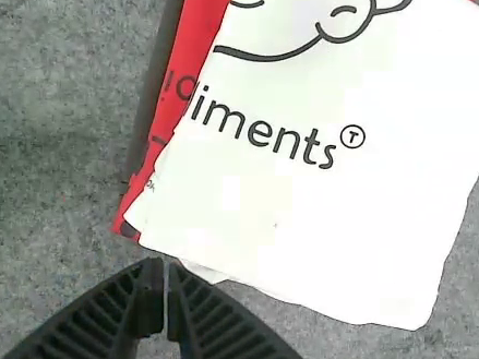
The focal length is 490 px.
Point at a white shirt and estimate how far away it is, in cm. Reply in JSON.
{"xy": [351, 150], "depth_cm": 23.7}
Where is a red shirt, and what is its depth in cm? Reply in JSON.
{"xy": [190, 62], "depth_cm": 24.8}
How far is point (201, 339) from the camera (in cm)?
10.2
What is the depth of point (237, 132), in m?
0.24
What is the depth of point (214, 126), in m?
0.24
